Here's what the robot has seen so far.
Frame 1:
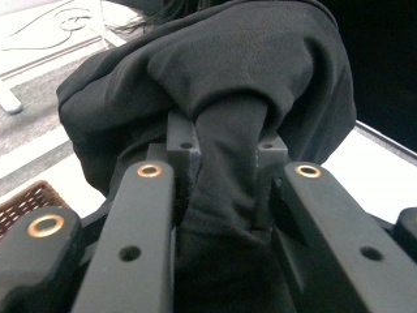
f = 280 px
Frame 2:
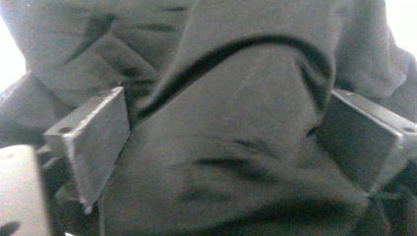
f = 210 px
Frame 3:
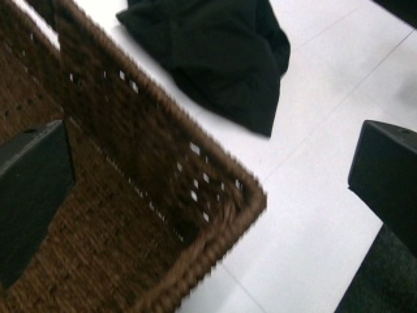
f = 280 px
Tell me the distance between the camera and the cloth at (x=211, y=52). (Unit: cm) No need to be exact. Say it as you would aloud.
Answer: twenty-seven centimetres
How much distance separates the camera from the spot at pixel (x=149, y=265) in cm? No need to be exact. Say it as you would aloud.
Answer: twenty centimetres
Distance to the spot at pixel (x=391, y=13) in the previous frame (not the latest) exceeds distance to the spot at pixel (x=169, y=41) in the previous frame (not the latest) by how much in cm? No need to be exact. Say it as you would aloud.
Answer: six centimetres
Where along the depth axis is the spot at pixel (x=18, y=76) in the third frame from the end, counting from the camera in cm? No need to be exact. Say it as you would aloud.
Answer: one hundred forty-eight centimetres
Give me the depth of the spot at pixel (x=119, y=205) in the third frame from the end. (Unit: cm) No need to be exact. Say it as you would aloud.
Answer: seven centimetres
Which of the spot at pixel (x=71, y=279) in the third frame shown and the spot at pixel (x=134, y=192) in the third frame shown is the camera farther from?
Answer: the spot at pixel (x=134, y=192) in the third frame shown
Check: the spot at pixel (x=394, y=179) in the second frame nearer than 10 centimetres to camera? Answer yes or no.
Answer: yes
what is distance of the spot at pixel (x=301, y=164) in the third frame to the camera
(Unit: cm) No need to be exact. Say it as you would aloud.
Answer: twenty-nine centimetres
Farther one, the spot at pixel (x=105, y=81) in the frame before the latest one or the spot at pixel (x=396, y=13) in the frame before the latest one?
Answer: the spot at pixel (x=396, y=13) in the frame before the latest one
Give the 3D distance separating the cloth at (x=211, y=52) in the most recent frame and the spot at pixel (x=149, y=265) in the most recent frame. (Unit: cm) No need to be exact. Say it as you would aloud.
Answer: nineteen centimetres
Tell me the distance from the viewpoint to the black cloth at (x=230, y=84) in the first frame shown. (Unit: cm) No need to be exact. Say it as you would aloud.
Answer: nine centimetres
